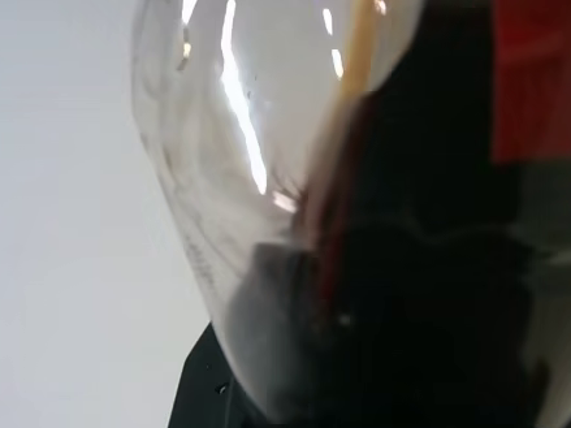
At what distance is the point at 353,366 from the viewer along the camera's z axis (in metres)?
0.073

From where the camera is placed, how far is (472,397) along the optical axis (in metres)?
0.071

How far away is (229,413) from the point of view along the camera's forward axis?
67 mm

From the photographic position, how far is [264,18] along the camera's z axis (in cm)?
20.5

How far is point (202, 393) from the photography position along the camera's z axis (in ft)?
0.235

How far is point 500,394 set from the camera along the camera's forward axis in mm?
74

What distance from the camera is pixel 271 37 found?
20.6cm

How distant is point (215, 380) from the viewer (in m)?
0.070
